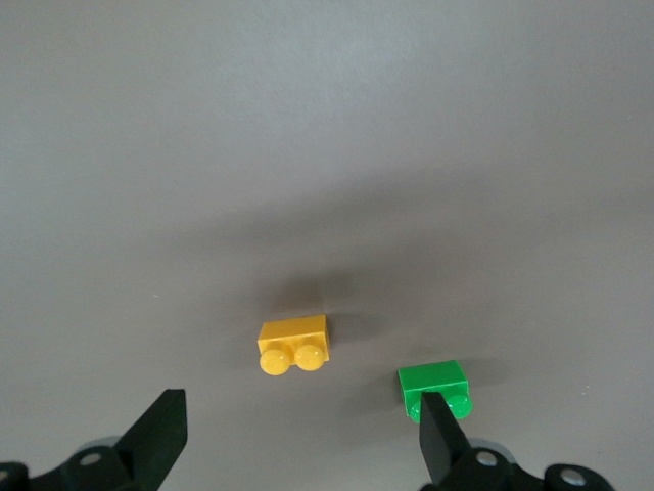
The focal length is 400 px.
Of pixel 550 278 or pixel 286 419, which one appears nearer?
pixel 550 278

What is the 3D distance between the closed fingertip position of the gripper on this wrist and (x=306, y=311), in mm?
232

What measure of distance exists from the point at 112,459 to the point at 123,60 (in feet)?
1.079

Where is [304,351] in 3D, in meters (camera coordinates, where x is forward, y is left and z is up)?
(0.348, 0.023, -0.089)

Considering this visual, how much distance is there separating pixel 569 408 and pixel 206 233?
0.431 metres

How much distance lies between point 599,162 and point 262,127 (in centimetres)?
30.4

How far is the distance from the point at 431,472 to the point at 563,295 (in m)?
0.324

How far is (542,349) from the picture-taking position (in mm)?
412

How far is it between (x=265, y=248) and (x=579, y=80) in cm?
31.2

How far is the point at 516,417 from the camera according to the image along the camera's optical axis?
1.436ft

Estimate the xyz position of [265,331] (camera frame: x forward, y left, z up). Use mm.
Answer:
(379, 62, -78)

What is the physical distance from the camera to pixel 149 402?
0.427 m

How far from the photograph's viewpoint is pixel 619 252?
1.250ft

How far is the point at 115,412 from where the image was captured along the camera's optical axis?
0.431 m

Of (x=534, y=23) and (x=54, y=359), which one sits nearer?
(x=534, y=23)

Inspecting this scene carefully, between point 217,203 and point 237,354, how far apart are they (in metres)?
0.159

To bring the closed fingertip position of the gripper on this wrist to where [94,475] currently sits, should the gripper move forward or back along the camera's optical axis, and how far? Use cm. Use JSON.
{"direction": "back", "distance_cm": 6.7}

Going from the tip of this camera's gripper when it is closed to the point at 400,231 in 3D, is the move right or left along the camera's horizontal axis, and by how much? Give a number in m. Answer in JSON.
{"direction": "right", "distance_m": 0.076}

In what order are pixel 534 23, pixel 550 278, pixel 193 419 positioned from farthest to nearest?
pixel 193 419, pixel 550 278, pixel 534 23

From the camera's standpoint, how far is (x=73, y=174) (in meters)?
0.354

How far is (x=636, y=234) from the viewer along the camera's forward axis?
37.6 cm

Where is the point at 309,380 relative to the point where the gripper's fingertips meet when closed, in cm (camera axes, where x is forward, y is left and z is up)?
(25.6, 1.2, -7.6)

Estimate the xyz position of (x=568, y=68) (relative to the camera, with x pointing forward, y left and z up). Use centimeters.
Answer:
(33.2, -20.2, 15.4)

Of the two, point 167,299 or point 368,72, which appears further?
point 167,299

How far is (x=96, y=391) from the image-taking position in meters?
0.422

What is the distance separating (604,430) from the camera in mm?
444

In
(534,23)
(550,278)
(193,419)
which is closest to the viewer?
(534,23)
